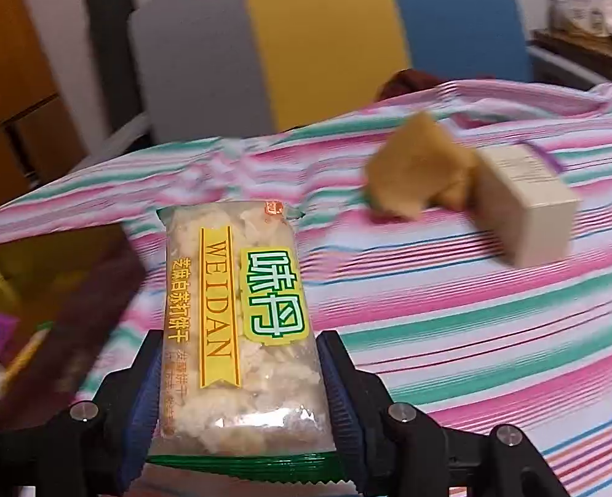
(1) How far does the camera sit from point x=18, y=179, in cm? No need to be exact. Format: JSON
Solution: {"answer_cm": 98}
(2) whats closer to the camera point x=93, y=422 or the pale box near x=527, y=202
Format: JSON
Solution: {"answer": "point x=93, y=422"}
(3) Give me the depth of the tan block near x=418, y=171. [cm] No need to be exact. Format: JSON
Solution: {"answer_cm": 28}
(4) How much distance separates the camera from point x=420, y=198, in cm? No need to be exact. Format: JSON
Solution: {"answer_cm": 30}
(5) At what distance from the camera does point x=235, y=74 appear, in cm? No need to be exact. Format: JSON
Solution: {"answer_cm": 92}
